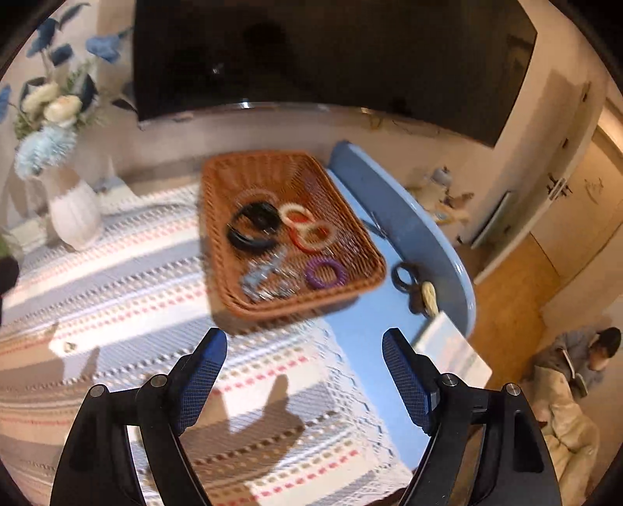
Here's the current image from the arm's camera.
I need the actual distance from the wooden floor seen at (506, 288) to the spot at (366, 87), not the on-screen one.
207.7 cm.
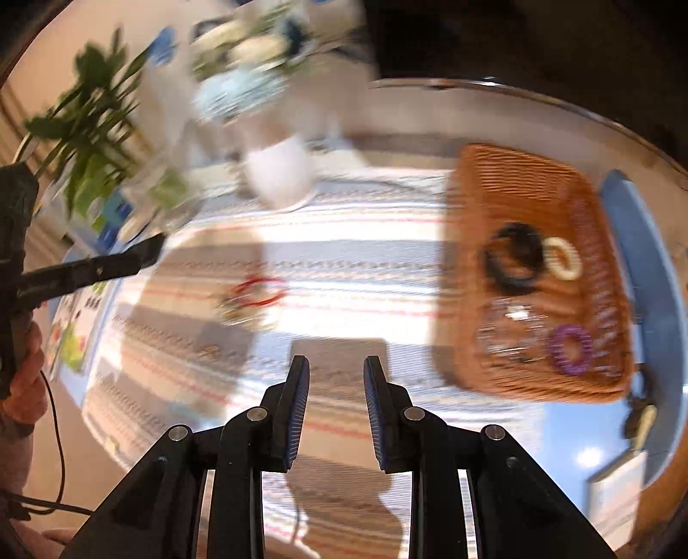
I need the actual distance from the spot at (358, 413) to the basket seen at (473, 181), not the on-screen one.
26.0 cm.
